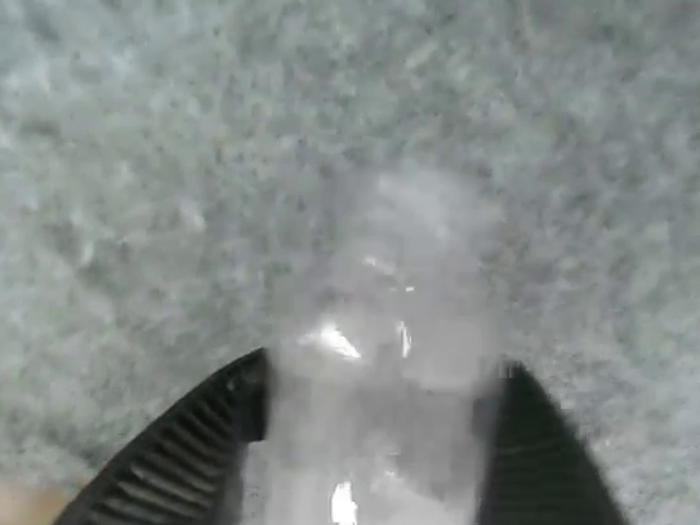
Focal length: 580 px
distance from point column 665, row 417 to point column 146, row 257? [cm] Roughly 12 cm in a straight line.
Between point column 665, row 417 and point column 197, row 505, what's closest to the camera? The nearer one is point column 197, row 505.
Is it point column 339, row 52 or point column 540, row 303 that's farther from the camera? Point column 540, row 303 lies farther out.
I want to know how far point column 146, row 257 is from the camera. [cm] It's 12 cm away.
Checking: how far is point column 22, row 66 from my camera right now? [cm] 11 cm from the camera.
